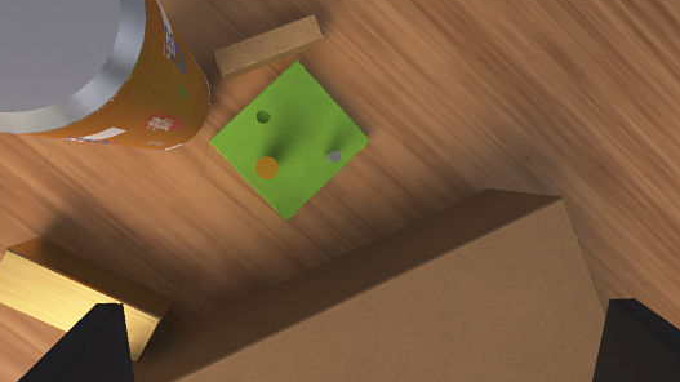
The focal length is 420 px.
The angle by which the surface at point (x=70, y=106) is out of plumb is 45 deg.
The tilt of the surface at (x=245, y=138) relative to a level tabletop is 0 deg.
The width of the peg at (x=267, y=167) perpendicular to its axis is 1.0 cm.
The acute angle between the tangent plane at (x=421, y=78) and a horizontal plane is 0 deg.
